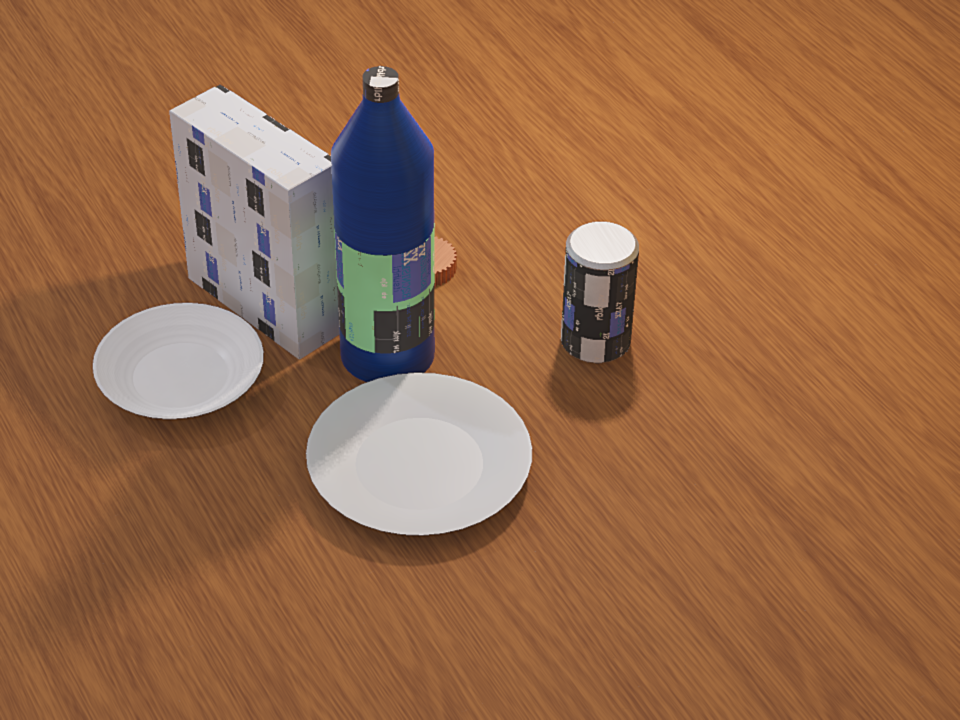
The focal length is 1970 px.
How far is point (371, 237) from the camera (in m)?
1.684
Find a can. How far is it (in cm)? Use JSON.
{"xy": [599, 292], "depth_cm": 176.3}
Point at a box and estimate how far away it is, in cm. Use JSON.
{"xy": [257, 218], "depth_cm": 175.2}
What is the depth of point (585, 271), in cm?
175.2
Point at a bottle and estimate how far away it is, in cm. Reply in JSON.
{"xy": [384, 235], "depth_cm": 168.2}
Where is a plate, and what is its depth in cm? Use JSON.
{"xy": [419, 453], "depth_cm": 173.4}
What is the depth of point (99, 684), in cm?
155.0
